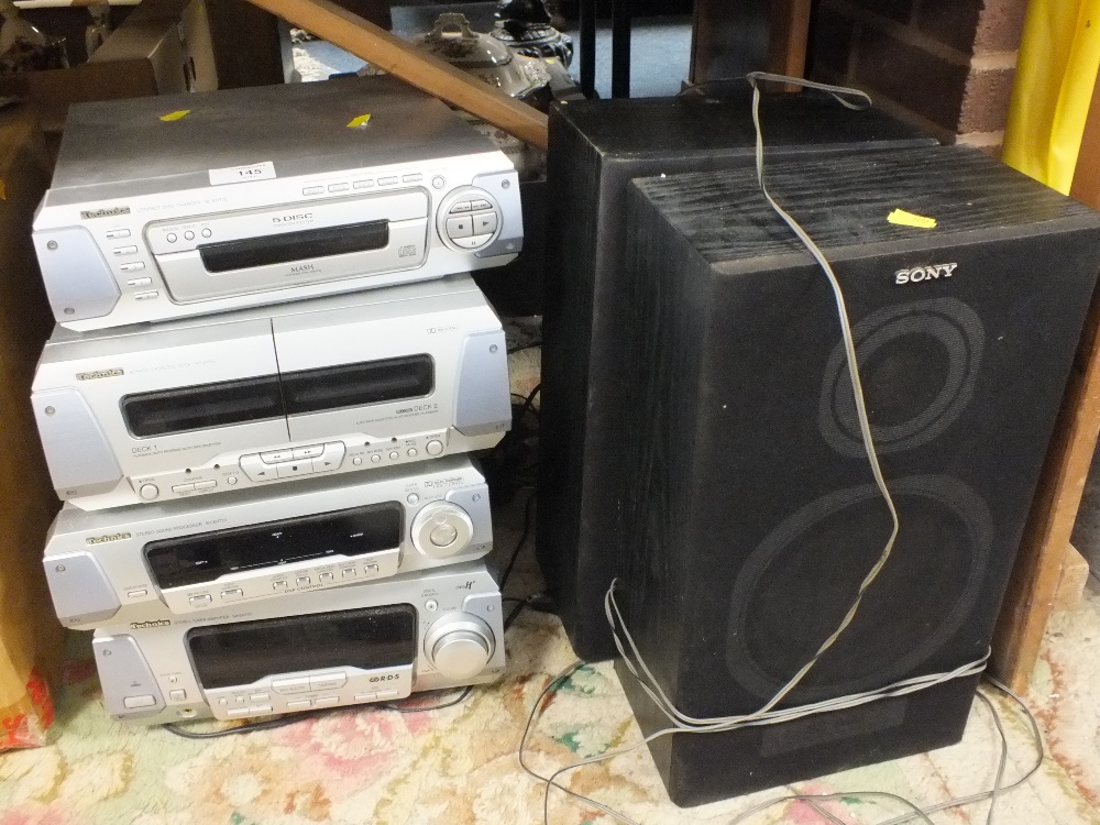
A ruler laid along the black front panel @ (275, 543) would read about 16.3 centimetres.
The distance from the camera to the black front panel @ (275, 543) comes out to 94.1 centimetres.
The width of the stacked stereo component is 28.7 centimetres.
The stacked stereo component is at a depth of 89.2 centimetres.
